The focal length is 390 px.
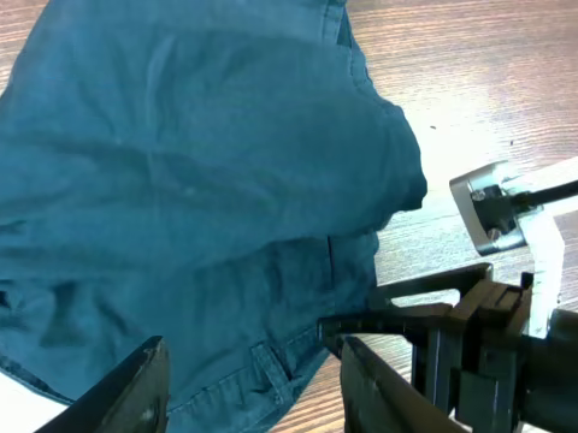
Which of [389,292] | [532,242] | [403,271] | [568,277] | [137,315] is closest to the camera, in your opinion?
[532,242]

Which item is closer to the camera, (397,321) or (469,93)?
(397,321)

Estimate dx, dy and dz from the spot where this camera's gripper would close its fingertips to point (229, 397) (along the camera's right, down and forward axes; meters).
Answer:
(-0.028, 0.075, 0.138)

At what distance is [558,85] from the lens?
359 millimetres

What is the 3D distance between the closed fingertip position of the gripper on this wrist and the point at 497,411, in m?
0.12

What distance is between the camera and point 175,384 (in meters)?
0.22

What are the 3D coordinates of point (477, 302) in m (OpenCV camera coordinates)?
(0.086, 0.039, 0.184)

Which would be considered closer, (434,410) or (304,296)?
(434,410)

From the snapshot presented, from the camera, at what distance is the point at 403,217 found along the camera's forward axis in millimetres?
315

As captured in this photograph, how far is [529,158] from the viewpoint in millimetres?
351

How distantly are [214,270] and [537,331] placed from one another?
0.541 feet

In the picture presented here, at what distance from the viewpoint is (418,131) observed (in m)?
0.32

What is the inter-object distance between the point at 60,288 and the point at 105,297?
0.02 meters

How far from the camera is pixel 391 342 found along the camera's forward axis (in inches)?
12.22

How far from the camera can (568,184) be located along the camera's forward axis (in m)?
0.17

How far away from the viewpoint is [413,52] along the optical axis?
12.40 inches

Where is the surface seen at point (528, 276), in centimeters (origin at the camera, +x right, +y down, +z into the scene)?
(14.4, 3.6, 24.6)

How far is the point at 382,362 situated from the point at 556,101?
377 mm

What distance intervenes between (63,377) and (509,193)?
9.46 inches

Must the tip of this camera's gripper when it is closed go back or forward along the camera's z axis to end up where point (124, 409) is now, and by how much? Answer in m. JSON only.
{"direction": "back", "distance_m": 0.031}

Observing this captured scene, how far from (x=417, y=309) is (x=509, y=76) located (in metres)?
0.26

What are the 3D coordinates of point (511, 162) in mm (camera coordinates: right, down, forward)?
(188, -46, 345)

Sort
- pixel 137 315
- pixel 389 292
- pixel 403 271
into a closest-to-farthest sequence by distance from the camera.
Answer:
1. pixel 137 315
2. pixel 389 292
3. pixel 403 271

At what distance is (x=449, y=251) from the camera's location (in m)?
0.33

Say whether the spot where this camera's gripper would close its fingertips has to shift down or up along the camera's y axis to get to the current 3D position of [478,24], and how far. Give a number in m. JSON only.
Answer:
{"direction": "up", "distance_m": 0.193}

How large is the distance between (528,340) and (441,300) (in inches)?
4.21

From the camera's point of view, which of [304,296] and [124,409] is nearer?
[124,409]
